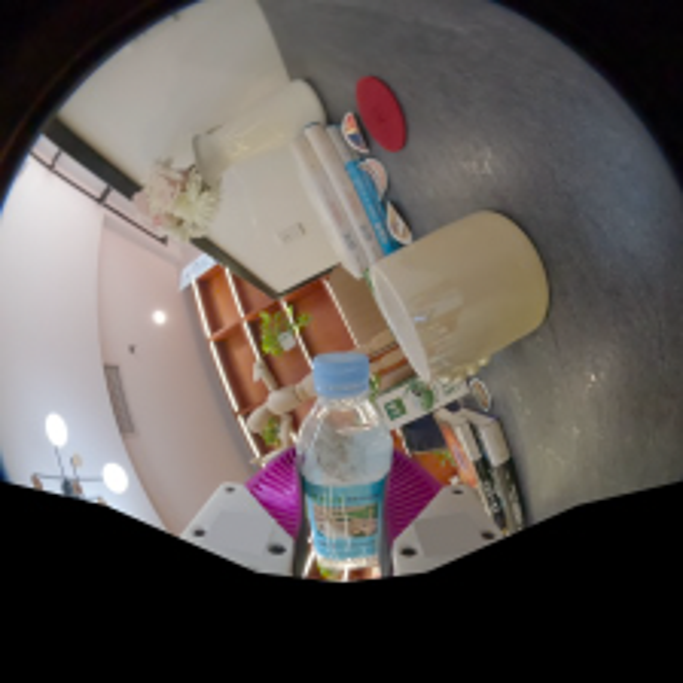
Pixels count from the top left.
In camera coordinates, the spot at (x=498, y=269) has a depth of 114 millimeters.
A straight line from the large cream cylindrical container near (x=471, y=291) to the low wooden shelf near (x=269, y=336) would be 2298 millimeters long.
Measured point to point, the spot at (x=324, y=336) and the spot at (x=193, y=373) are 1298 millimeters apart.
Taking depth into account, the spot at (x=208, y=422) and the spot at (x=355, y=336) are 1787 millimeters apart.
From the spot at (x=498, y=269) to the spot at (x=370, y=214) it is 256 millimeters.
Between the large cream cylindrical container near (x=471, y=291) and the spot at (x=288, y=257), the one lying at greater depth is the spot at (x=288, y=257).
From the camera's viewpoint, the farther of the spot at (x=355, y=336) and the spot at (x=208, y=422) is the spot at (x=208, y=422).
